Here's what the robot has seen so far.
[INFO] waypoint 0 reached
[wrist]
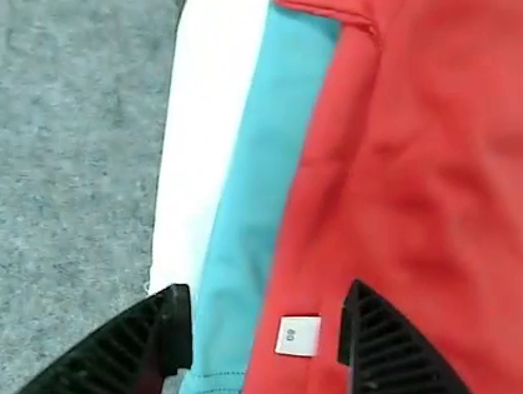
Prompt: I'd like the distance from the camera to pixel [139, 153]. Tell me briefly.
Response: 24.2cm from the camera.

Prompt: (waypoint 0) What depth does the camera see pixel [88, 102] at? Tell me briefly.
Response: Looks like 24.1cm.

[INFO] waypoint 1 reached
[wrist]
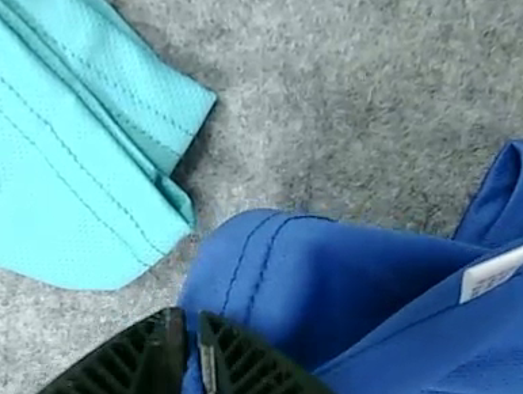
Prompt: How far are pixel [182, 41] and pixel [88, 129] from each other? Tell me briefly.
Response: About 3.5cm.

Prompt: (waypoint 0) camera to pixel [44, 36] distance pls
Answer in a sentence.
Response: It's 23.9cm away.

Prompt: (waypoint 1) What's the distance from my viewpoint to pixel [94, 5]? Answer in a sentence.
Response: It's roughly 15.1cm from the lens.

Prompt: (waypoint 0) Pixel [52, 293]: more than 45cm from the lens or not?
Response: No.

